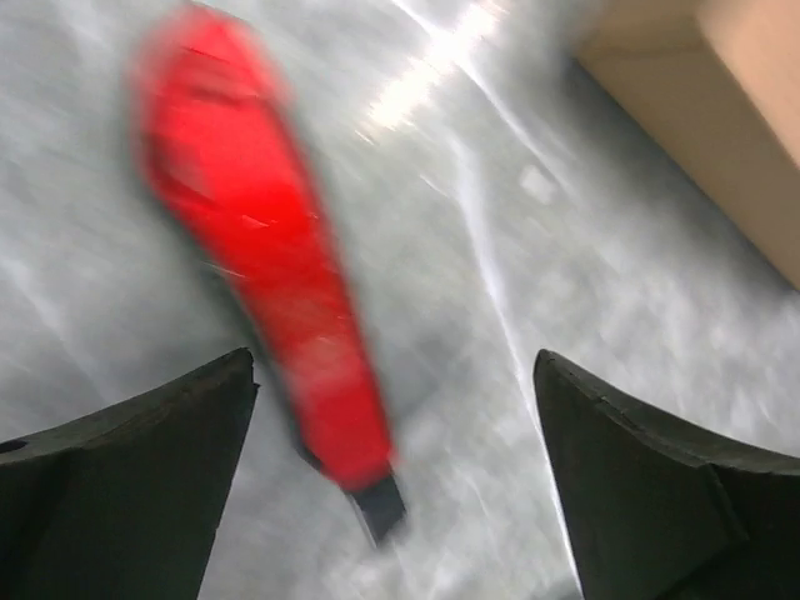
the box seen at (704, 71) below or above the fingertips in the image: Above.
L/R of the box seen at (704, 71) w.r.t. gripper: Right.
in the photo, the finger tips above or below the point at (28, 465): Above.
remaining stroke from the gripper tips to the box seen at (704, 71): 4 cm.
